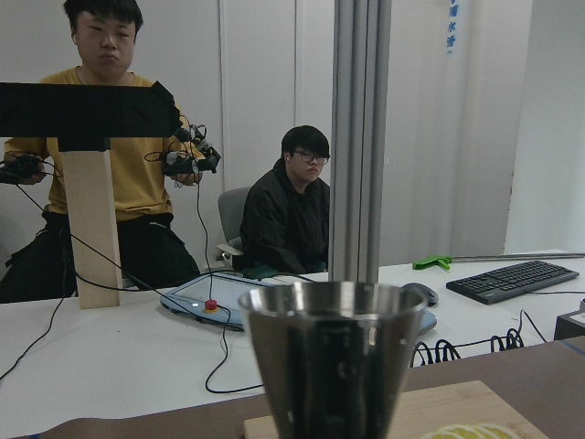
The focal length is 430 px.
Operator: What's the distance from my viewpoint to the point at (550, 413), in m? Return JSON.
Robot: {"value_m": 0.541}
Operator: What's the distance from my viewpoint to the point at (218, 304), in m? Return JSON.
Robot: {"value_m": 1.036}
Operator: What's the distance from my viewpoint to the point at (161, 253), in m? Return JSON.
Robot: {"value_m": 1.352}
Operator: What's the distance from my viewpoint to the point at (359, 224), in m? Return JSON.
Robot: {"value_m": 0.534}
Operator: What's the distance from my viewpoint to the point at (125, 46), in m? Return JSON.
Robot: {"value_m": 1.206}
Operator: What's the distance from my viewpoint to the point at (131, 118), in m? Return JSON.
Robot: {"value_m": 1.004}
